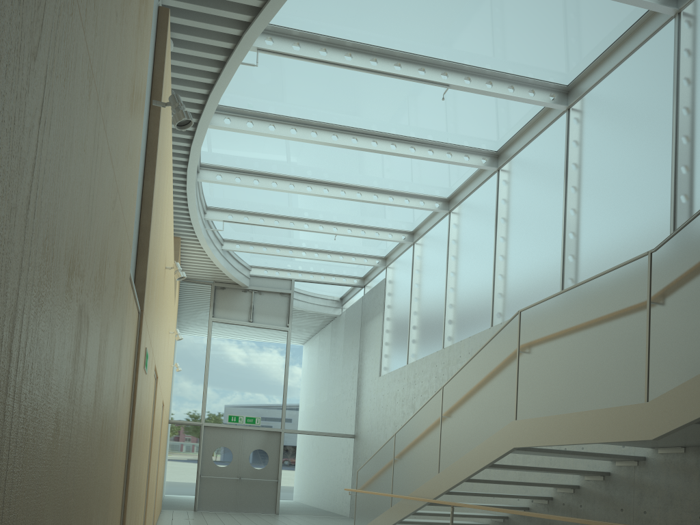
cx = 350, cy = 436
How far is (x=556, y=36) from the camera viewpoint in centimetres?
646

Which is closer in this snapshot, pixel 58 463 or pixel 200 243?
pixel 58 463

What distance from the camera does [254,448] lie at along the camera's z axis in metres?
14.6

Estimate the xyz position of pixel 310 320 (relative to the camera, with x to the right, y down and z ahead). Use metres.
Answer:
(-1.04, -3.03, 15.15)

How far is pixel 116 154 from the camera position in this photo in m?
2.00

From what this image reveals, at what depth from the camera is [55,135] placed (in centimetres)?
115

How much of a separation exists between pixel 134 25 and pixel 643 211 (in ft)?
18.2

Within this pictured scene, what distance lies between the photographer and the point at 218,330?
47.5 feet

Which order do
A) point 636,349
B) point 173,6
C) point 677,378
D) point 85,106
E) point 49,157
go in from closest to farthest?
point 49,157, point 85,106, point 677,378, point 636,349, point 173,6

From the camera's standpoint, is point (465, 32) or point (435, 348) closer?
point (465, 32)

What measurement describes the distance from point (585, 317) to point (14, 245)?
4204 mm

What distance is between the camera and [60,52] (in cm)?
114

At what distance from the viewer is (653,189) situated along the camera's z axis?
595 centimetres

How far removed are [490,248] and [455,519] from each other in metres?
4.36

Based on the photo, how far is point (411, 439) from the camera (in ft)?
24.6

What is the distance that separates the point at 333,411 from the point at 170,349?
18.0ft

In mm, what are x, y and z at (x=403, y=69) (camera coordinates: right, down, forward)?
(629, -4302, 6808)

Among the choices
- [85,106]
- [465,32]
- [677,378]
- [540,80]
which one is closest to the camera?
[85,106]

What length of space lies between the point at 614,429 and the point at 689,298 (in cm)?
95

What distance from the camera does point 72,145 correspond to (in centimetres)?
131

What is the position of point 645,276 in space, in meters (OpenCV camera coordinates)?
(1.96, -1.06, 3.85)

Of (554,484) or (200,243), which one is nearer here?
(554,484)

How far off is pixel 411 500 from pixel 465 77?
5.22 m
